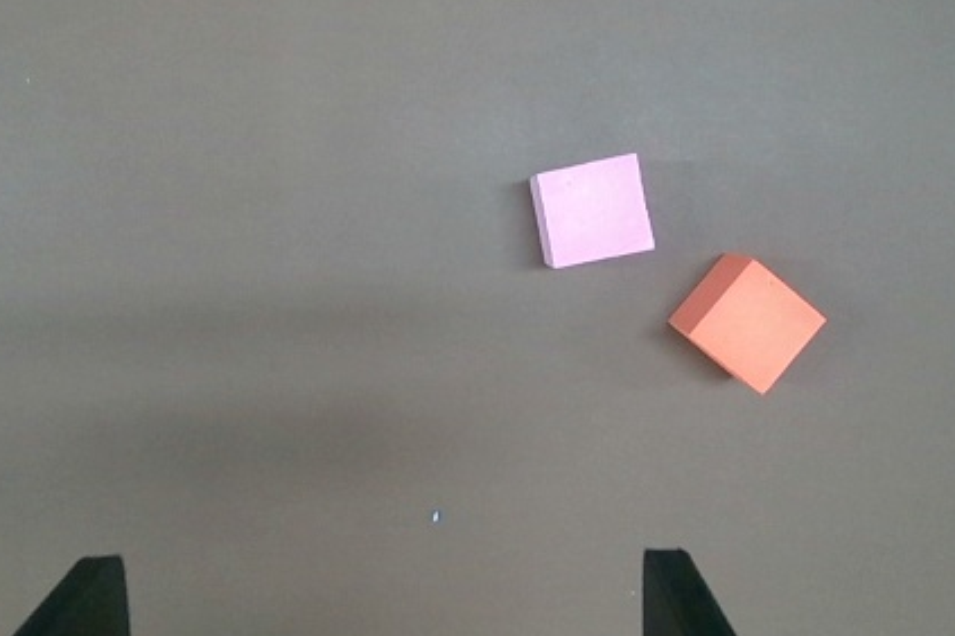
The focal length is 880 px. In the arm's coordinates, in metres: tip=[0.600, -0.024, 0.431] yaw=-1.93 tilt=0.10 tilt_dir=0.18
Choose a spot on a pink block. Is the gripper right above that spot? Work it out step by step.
Pink block: pixel (590, 206)
Spot straight below the gripper: (455, 316)
Offset right in the image ≈ 0.086 m
Offset up in the image ≈ 0.074 m
Image right, in the arm's axes = (cos(yaw), sin(yaw)) = (cos(-1.93), sin(-1.93)) = (-0.352, -0.936)
Image up, in the arm's axes = (-sin(yaw), cos(yaw)) = (0.936, -0.352)
Move = offset right × image right + offset up × image up = 0.086 × (-0.352, -0.936) + 0.074 × (0.936, -0.352) = (0.039, -0.107) m
New position = tip + move = (0.600, -0.024) + (0.039, -0.107) = (0.639, -0.131) m
Length of the move = √(0.039² + (-0.107)²) = 0.114 m
Lined up (within 0.02 m)? 0.114 ≥ 0.02, so no
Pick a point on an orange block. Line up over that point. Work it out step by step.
Orange block: pixel (746, 319)
Spot straight below the gripper: (455, 316)
Offset right in the image ≈ 0.181 m
Offset up in the image ≈ 0.003 m
Image right, in the arm's axes = (cos(yaw), sin(yaw)) = (cos(-1.93), sin(-1.93)) = (-0.352, -0.936)
Image up, in the arm's axes = (-sin(yaw), cos(yaw)) = (0.936, -0.352)
Move = offset right × image right + offset up × image up = 0.181 × (-0.352, -0.936) + 0.003 × (0.936, -0.352) = (-0.061, -0.170) m
New position = tip + move = (0.600, -0.024) + (-0.061, -0.170) = (0.539, -0.194) m
Length of the move = √((-0.061)² + (-0.170)²) = 0.181 m
Lined up before the move (within 0.02 m)? 0.181 ≥ 0.02, so no
